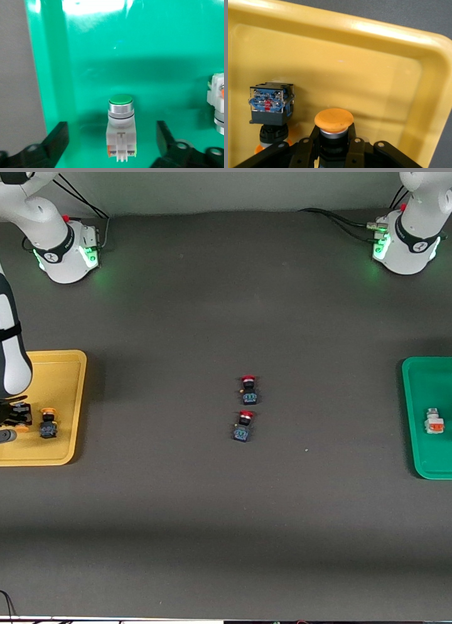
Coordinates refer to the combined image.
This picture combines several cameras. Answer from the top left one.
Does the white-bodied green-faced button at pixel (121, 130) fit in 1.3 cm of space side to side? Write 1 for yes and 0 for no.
0

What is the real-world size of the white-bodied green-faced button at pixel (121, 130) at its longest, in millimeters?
68 mm

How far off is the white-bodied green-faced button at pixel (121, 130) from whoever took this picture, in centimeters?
16.4 cm

